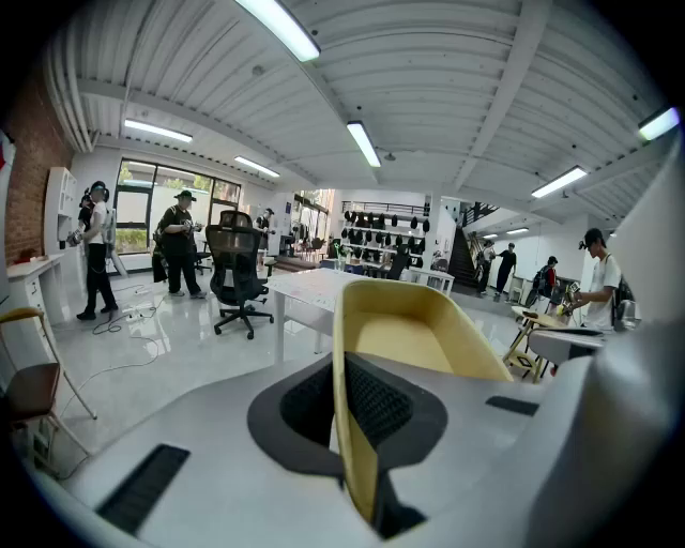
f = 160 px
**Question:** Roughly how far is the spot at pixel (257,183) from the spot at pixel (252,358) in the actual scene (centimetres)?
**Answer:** Somewhere around 531.9 centimetres.

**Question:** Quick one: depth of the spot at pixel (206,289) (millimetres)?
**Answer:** Looks like 2385 millimetres.

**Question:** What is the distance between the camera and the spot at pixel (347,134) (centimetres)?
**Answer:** About 229.9 centimetres from the camera.

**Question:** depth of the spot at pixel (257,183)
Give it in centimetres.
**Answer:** I'd estimate 452.2 centimetres.

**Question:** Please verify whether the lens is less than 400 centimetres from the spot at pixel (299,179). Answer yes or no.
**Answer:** no

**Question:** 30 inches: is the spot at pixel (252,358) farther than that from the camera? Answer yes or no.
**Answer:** yes

